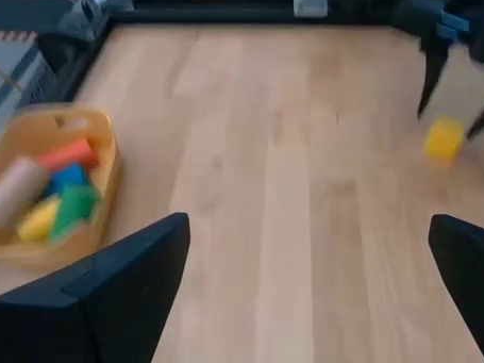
Which way does the yellow block at (34, 228) slide in the picture if it's pulled away from the yellow cube at (443, 144), left or right? Return JSON. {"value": "left"}
Suppose a tracker confused the two and placed the plain wooden cylinder at (11, 196) at the yellow cube at (443, 144)'s location. In the image, is its error toward the left or right? Return JSON. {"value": "right"}
To nudge the yellow block at (34, 228) with the gripper, which way should the gripper head, right or left, from the camera's view? Return JSON. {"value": "left"}
